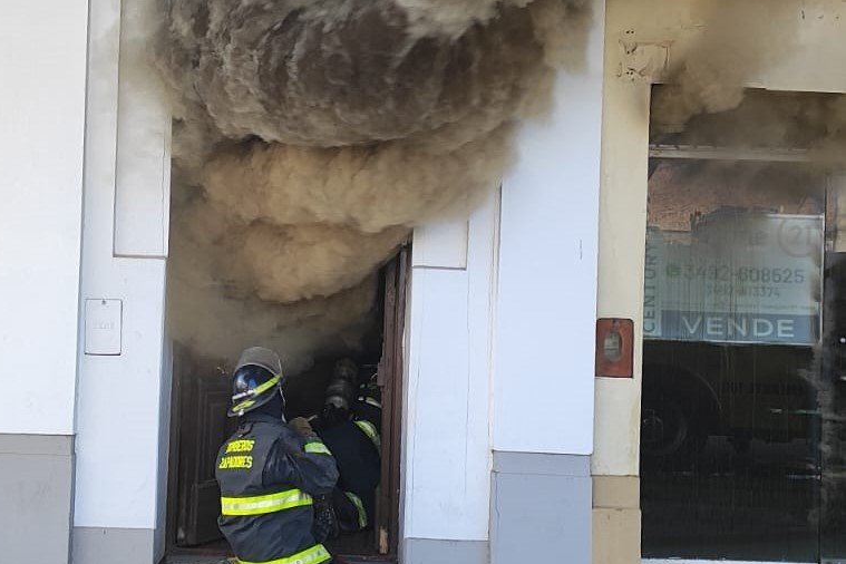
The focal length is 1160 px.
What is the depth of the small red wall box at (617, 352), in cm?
625.4
